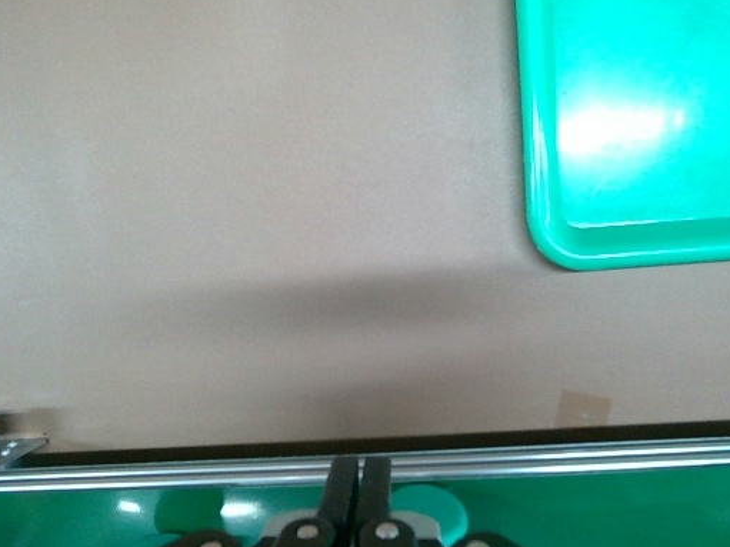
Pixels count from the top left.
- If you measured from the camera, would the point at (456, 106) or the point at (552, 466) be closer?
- The point at (552, 466).
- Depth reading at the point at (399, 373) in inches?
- 13.0 in.
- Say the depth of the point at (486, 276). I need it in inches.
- 12.4 in.
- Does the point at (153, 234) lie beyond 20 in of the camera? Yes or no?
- No.
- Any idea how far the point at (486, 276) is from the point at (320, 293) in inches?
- 3.9 in.
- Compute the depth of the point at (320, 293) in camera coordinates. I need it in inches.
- 13.2 in.
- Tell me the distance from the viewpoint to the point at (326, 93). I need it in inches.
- 12.6 in.
